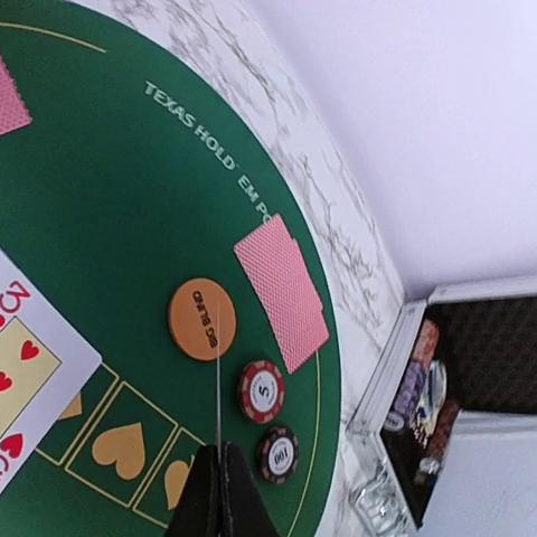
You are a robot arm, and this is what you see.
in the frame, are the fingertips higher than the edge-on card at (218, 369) No.
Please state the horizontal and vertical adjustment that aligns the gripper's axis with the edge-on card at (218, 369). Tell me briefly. It's 0.2 centimeters to the right and 6.7 centimeters down.
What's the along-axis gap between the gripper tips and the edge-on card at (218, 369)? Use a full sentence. In the gripper's forward direction, the gap from the tips to the edge-on card at (218, 369) measures 11.4 centimeters.
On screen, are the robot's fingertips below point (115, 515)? No.
